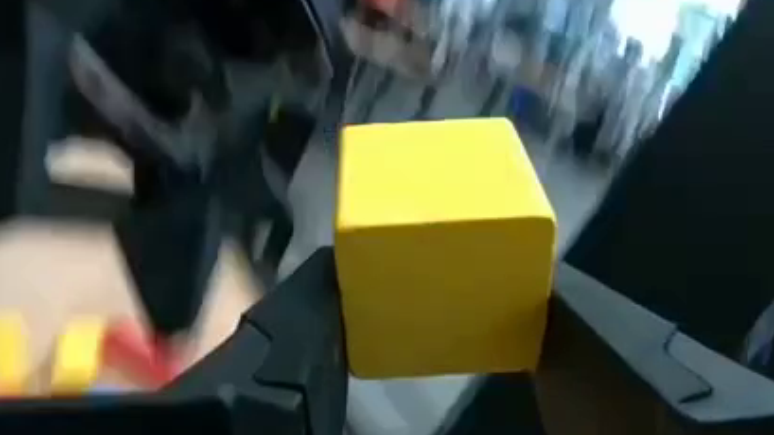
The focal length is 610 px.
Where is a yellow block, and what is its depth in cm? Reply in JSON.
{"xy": [445, 237], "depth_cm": 8.6}
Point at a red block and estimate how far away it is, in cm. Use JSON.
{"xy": [139, 352], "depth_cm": 52.6}
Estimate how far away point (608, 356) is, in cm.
7.1
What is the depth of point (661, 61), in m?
4.661
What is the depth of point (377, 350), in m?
0.094
